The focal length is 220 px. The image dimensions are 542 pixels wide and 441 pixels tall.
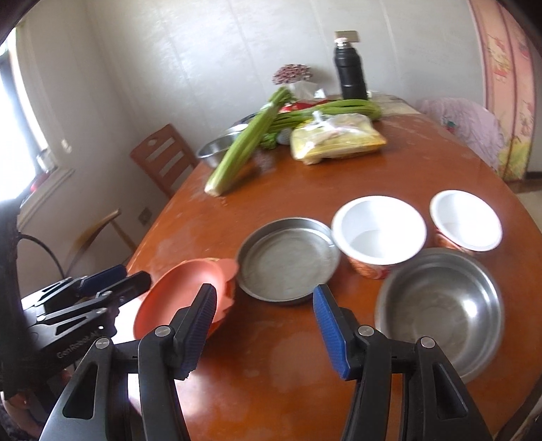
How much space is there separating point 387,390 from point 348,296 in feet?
0.627

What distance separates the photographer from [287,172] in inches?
18.80

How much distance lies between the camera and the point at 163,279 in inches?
11.10

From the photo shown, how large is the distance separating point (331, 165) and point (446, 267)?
328 millimetres

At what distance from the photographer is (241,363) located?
7.72 inches

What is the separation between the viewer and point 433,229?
0.815ft

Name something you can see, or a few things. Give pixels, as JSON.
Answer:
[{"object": "window", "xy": [10, 132]}]

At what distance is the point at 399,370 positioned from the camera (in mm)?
59

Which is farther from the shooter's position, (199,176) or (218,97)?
(218,97)

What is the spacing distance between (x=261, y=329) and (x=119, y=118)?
145.6 centimetres

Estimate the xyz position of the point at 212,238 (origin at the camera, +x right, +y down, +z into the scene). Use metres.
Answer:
(-0.104, 0.031, 0.377)

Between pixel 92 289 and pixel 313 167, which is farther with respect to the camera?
pixel 313 167

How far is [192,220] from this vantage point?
446mm

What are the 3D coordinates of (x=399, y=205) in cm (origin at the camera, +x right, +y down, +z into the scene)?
(15.9, -2.1, 23.5)

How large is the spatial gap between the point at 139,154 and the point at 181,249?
85.7 cm

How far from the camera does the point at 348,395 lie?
0.142 meters

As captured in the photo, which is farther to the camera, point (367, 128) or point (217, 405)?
point (367, 128)

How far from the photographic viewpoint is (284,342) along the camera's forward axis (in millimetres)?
205
